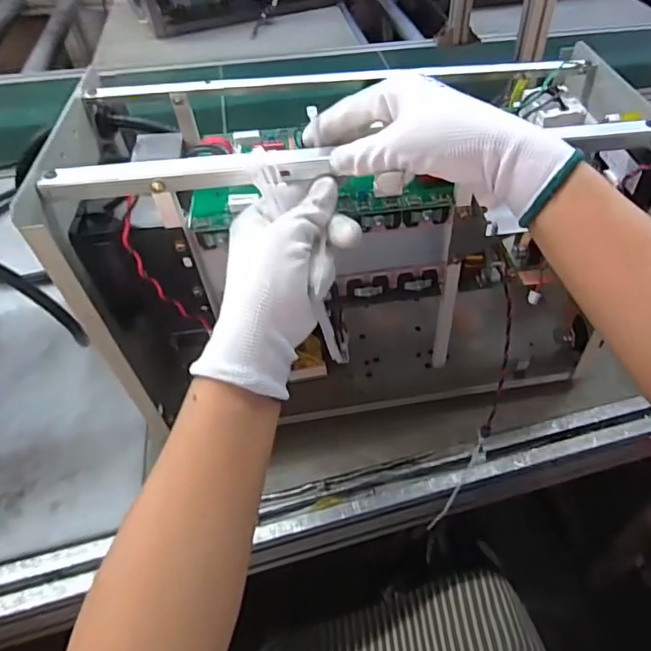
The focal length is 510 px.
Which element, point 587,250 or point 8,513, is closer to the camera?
point 587,250

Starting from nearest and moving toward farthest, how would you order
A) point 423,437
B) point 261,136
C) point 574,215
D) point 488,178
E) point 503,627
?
point 574,215
point 488,178
point 261,136
point 423,437
point 503,627

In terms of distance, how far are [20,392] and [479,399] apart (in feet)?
1.626

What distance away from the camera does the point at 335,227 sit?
1.110ft

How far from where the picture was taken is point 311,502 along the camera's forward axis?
1.726ft

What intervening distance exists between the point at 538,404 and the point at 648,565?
45.5 centimetres

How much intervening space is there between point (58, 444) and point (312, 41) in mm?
1023

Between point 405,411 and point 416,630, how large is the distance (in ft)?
0.859

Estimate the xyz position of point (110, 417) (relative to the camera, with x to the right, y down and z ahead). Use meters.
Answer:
(-0.223, 0.090, 0.609)

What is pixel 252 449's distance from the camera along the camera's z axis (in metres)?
0.328

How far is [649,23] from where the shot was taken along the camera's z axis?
1255 mm

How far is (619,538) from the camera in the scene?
859mm

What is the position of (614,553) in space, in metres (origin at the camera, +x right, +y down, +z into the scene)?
(0.499, 0.382, 0.885)

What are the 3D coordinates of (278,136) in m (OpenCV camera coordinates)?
(-0.041, -0.173, 0.448)

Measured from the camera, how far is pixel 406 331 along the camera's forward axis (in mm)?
609

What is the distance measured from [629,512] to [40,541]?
0.788 meters

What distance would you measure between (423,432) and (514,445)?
95 mm

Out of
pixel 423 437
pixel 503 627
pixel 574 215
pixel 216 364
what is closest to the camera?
pixel 574 215

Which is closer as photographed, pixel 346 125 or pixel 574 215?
pixel 574 215

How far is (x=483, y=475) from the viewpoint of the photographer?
52.1 centimetres

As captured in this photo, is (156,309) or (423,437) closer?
(156,309)

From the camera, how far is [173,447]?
12.47 inches

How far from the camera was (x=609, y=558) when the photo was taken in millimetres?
899
